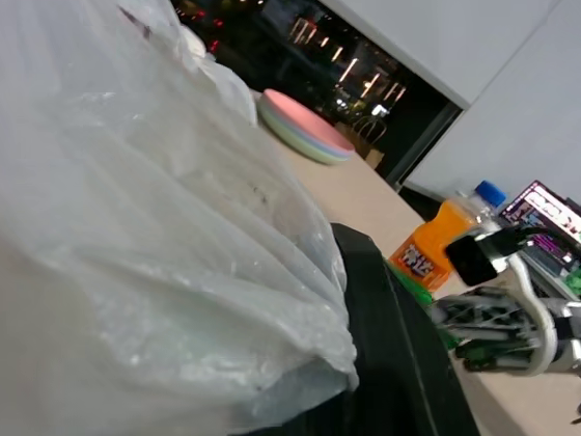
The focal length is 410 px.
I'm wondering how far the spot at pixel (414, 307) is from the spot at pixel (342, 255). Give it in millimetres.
14 millimetres
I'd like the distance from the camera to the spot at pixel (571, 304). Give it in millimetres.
322 millimetres
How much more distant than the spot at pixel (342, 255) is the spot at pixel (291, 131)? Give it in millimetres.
590 millimetres
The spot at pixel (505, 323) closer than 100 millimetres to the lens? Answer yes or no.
No
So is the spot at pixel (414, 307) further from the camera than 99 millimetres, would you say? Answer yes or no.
No
